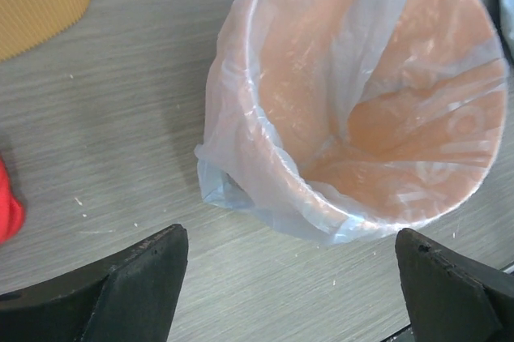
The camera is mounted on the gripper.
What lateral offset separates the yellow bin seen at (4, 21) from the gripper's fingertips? left 269 millimeters
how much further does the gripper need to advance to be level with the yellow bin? 244 millimeters
